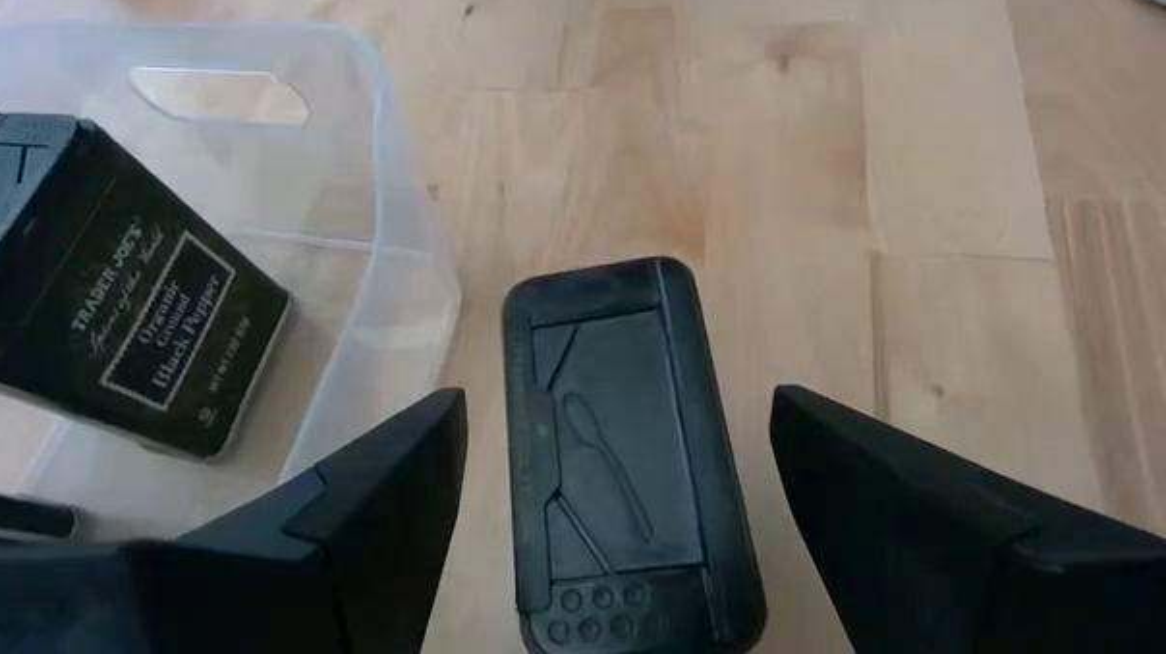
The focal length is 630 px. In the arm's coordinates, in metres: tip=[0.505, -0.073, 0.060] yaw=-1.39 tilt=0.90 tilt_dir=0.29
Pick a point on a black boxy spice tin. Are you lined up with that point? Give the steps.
Black boxy spice tin: at (630, 450)
Spot straight below the gripper: (611, 421)
Offset right in the picture ≈ 0.004 m
Offset up in the picture ≈ -0.014 m
Picture right, in the arm's axes = (cos(yaw), sin(yaw)) = (cos(-1.39), sin(-1.39)) = (0.180, -0.984)
Picture up, in the arm's axes = (-sin(yaw), cos(yaw)) = (0.984, 0.180)
Move = offset right × picture right + offset up × picture up = 0.004 × (0.180, -0.984) + (-0.014) × (0.984, 0.180) = (-0.013, -0.006) m
Goal = tip + move = (0.505, -0.073) + (-0.013, -0.006) = (0.492, -0.079) m
Distance to move = √((-0.013)² + (-0.006)²) = 0.014 m
Lined up (within 0.02 m)? 0.014 < 0.02, so yes
